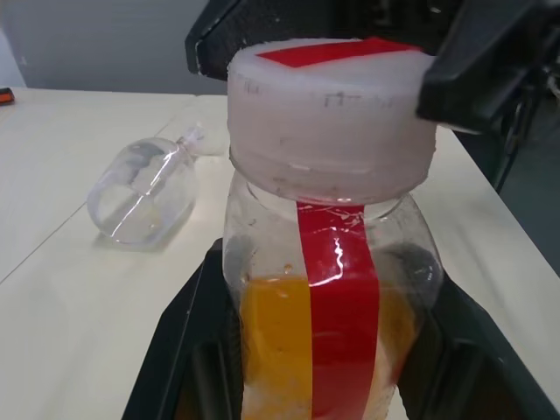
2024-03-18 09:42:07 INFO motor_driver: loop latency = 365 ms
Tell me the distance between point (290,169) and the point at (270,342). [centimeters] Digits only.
3.1

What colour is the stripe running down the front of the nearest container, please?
It is red.

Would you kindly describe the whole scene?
In the foreground, dark gripper parts surround a clear container with a whitish lid and a red stripe down its front. Behind it, an empty-looking clear container lies on its side on a pale tabletop. A grey surface is visible beyond the table.

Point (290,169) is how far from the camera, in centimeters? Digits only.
5.7

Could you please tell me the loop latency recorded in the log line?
The recorded loop latency is 365 ms.

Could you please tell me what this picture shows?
A black gripper is by a clear container with a white lid, a red stripe and something orange-yellow in its lower part, above a pale table where another clear container lies.

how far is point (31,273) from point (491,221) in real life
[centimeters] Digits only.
37.1

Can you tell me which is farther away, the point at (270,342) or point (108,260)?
point (108,260)

